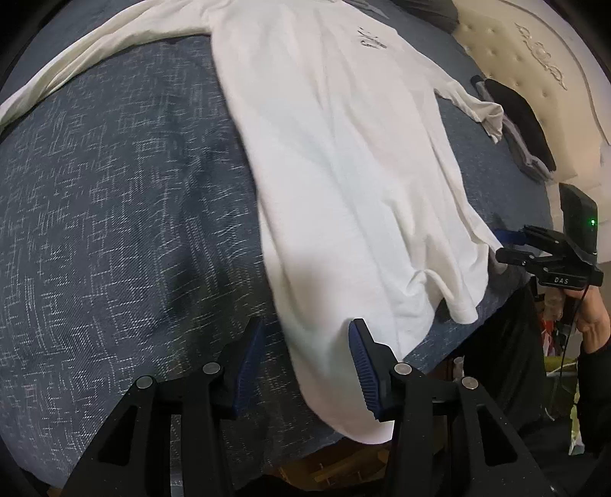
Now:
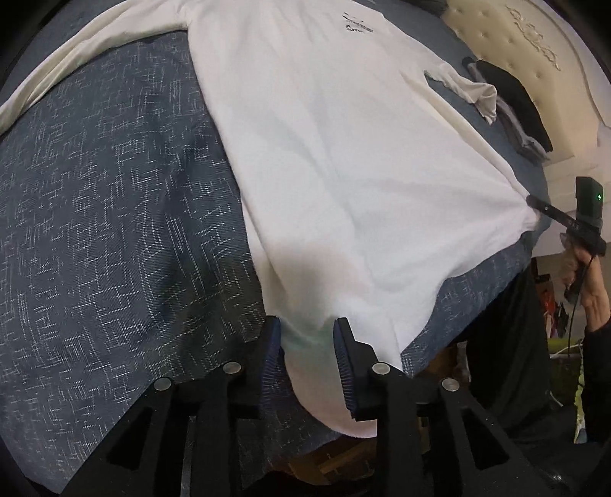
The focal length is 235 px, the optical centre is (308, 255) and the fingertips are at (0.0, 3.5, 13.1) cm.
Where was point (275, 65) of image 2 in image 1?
[294, 76]
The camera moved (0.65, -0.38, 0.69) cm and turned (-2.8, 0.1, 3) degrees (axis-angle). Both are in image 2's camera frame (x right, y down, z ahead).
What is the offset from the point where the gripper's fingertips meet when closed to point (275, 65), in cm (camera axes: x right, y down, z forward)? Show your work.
Match in image 1: (294, 76)
Lens distortion: too large to triangulate
Estimated depth ≈ 16.0 cm
Right of the camera ≈ -3.0 cm
Down from the camera ≈ -17.4 cm
From the fingertips = (right, down, depth) - fingertips = (-3.0, -17.4, 16.0) - (0.0, 3.5, 13.1) = (-3.0, -20.9, 2.9) cm
Would the fingertips close on that exact spot? no
